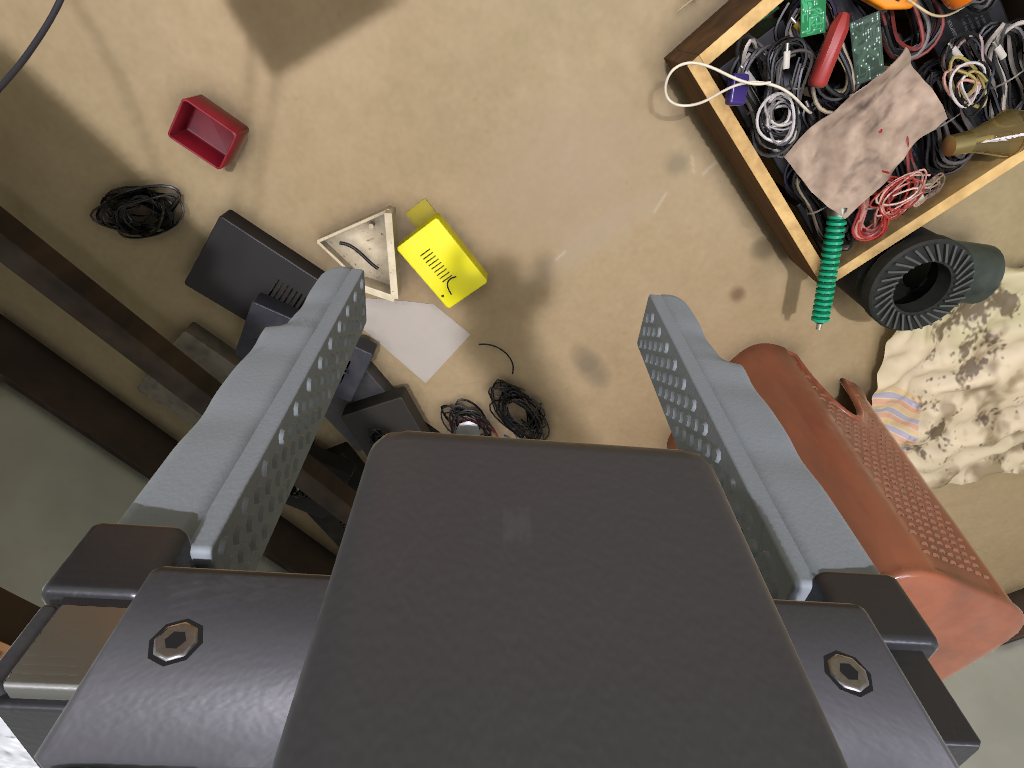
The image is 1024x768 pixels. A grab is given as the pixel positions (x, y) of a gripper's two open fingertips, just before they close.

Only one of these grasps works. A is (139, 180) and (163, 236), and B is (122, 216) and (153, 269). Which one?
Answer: A

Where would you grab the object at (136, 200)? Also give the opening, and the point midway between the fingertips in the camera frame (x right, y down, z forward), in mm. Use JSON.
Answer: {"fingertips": [[127, 179], [153, 239]], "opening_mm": 90, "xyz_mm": [-563, -264, 865]}

